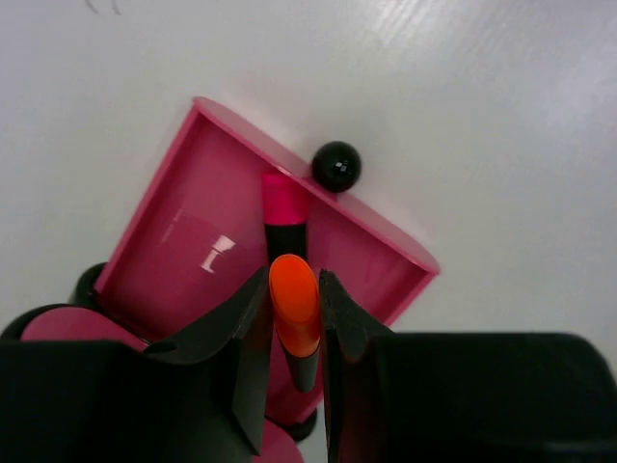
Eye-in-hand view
What's the camera depth reading for the point at x=511, y=194 (inches)? A rough figure will do. Tell me briefly.

Somewhere near 9 inches.

how far behind the point at x=521, y=26, depth-wise, is the point at x=66, y=256 (inches)? A rough figure will do. Tell me briefly.

The gap is 4 inches.

How far into the scene is the point at x=39, y=180, counting from the camera (inches)? A rough figure will do. Tell me briefly.

Looks like 11 inches.

I'd like the distance from the camera to the point at x=63, y=278. Measure in inches. A rough figure will do. Tell me briefly.

Estimated at 12 inches.

